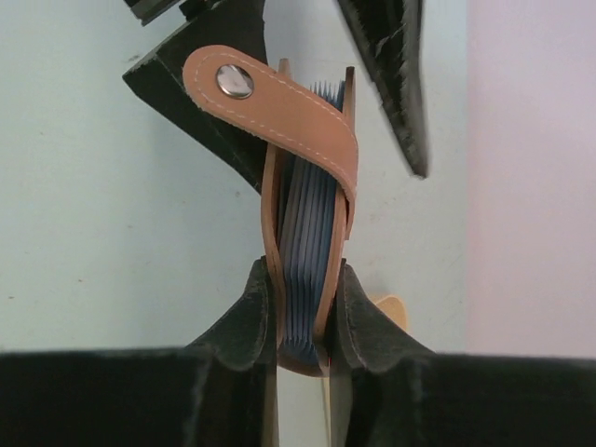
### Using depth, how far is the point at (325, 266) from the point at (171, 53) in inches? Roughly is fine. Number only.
4

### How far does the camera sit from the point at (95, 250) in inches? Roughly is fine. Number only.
10

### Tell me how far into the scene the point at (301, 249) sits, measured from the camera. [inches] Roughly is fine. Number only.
5

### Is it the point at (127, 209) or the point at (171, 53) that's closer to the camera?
point at (171, 53)

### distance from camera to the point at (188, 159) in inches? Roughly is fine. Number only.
11

